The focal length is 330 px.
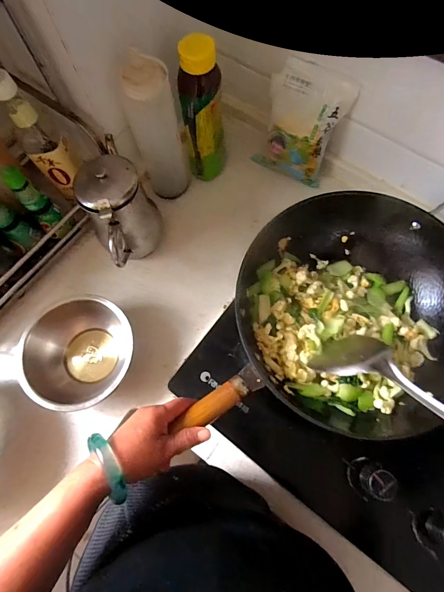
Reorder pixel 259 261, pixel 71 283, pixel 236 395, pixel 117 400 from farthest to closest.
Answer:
pixel 71 283 → pixel 117 400 → pixel 259 261 → pixel 236 395

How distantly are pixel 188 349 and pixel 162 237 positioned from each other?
9.05 inches

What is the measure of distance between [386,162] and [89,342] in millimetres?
636

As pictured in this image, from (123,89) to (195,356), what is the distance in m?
0.42

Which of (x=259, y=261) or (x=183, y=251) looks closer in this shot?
(x=259, y=261)

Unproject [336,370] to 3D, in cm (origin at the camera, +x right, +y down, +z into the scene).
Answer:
(13.6, 8.8, 39.2)

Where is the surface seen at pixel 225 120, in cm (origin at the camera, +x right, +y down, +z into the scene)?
(0.7, -40.2, 75.5)

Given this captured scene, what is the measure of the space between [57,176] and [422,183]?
65.1cm

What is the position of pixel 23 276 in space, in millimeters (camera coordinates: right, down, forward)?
(-354, -35, 589)

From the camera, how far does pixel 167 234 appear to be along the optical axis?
0.65 m

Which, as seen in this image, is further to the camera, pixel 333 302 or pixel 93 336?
pixel 93 336

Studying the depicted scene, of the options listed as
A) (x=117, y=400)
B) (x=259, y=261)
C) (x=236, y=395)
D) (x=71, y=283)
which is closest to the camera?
(x=236, y=395)

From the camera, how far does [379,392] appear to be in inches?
17.64

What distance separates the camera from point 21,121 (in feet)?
1.59

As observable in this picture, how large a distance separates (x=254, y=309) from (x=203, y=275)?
0.572 feet

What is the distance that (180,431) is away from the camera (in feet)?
1.23

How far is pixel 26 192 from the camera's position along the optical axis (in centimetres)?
53.4

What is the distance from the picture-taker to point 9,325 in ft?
1.96

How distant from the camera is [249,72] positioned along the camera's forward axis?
69.3cm

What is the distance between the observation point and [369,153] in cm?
62.8

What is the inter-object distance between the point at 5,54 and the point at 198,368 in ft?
1.95

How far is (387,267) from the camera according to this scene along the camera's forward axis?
0.53m
